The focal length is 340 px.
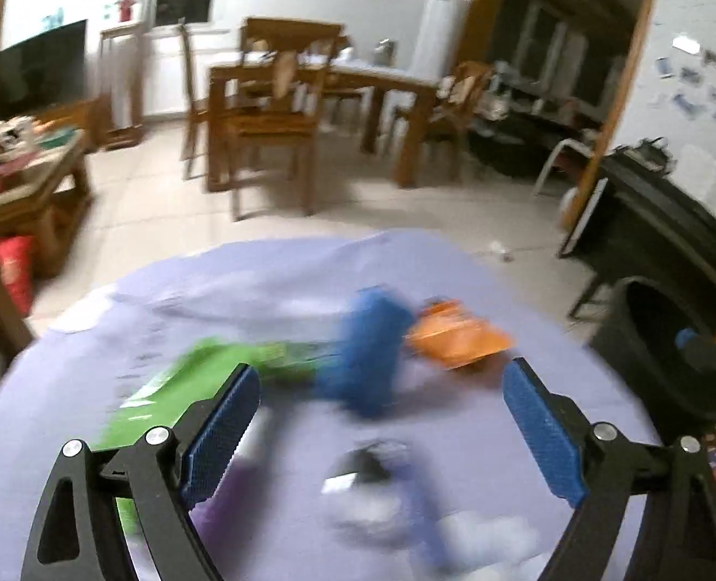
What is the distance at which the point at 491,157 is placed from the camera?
9.522ft

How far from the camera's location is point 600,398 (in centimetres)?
22.7

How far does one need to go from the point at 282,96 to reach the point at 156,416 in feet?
4.89

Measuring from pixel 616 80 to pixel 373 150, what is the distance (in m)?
4.01

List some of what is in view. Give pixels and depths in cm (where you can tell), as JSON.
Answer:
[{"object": "orange wrapper", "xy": [457, 340], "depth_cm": 24.2}, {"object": "lilac cloth", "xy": [290, 288], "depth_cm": 28.5}, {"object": "black piano", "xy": [679, 233]}, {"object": "green packet", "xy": [181, 391], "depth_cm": 17.0}, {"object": "blue packet", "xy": [370, 353], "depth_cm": 19.5}]

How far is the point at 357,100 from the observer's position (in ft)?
9.62

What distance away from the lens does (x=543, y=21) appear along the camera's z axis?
9.561 feet

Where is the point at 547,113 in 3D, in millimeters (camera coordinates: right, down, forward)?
(2160, -2042, 3068)

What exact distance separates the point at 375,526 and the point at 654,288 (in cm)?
53.8

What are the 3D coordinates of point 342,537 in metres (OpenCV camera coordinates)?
(-0.011, 0.135, 0.149)

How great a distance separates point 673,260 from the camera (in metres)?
1.24

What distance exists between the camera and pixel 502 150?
277.2 centimetres

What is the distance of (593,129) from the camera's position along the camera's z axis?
3311 millimetres

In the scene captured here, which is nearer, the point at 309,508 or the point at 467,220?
the point at 309,508

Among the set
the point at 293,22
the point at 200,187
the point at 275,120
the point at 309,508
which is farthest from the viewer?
the point at 200,187

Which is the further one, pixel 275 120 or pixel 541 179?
pixel 541 179

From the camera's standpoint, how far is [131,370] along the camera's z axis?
194 millimetres

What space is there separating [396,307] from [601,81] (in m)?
5.52
